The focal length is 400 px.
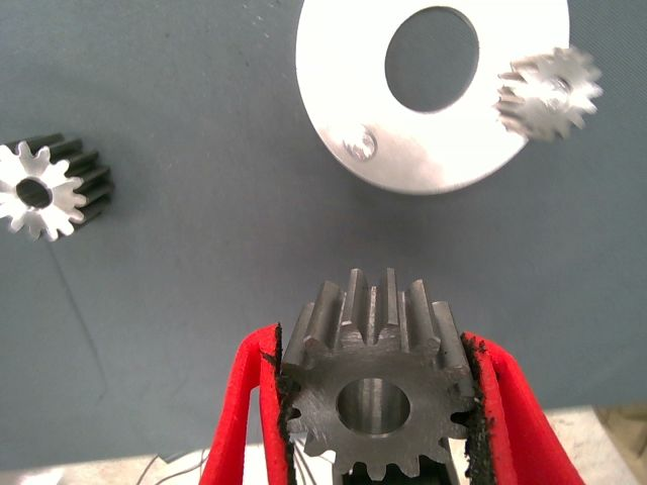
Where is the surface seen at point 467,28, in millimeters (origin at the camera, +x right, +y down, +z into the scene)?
(69, -109, 196)

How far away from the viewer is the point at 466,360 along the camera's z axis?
80mm

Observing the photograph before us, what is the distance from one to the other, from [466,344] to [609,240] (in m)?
0.231

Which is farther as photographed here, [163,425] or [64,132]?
[163,425]

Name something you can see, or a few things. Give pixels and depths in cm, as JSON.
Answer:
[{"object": "smaller gear", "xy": [549, 93], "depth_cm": 17.9}, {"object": "silver disc", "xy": [404, 153], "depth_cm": 21.7}]

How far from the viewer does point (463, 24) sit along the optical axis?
0.641 feet

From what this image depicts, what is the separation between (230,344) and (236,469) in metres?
0.219

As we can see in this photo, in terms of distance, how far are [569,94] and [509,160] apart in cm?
5.3

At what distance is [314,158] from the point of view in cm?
22.1

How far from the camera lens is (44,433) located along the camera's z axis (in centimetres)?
30.4

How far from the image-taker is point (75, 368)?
0.277m

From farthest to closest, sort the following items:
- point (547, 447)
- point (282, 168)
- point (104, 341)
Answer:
point (104, 341) > point (282, 168) > point (547, 447)

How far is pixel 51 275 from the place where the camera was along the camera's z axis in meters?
0.244

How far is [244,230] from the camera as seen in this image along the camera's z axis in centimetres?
23.9

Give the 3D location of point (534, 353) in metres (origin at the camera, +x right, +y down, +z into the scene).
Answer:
(0.153, 0.079, 0.293)

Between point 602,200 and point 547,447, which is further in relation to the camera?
point 602,200

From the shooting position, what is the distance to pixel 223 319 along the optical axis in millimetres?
266

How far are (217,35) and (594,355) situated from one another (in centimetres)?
33.4
